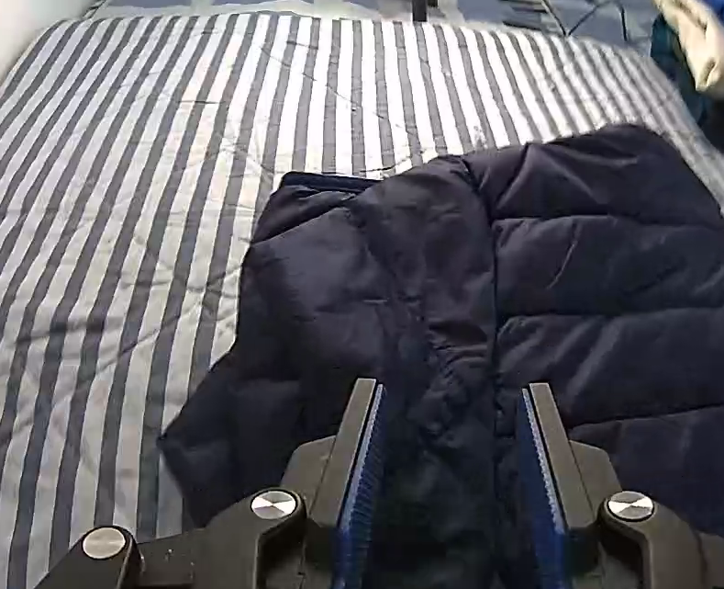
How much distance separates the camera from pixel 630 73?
0.550 m

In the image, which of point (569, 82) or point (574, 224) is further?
point (569, 82)

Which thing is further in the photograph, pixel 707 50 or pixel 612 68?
pixel 612 68

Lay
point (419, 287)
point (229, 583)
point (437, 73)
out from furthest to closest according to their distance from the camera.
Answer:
point (437, 73) → point (419, 287) → point (229, 583)

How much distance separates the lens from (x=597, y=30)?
642 mm

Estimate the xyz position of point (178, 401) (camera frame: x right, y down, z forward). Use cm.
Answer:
(-9.6, 5.5, 27.9)

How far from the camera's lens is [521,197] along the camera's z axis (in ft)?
0.900

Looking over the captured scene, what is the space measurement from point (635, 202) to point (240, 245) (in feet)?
0.765

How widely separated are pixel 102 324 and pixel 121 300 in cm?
2.0

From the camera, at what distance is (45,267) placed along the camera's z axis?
1.043 ft

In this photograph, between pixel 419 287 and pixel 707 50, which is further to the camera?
pixel 707 50

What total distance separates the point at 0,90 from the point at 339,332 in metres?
0.404

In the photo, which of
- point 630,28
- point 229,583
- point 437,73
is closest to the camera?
point 229,583

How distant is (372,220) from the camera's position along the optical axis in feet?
0.877

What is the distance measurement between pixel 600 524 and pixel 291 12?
62.7cm

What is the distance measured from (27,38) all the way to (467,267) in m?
0.468

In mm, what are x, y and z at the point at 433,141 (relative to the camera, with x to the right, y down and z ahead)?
(54, -119, 428)

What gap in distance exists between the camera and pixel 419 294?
0.245 metres

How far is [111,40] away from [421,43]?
1.060 ft

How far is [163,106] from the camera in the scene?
0.438 m

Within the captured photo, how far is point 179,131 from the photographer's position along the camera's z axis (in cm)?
41.9

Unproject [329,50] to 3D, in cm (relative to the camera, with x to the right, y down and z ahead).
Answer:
(-3.6, -23.6, 51.7)

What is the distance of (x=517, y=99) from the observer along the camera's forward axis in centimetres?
48.4
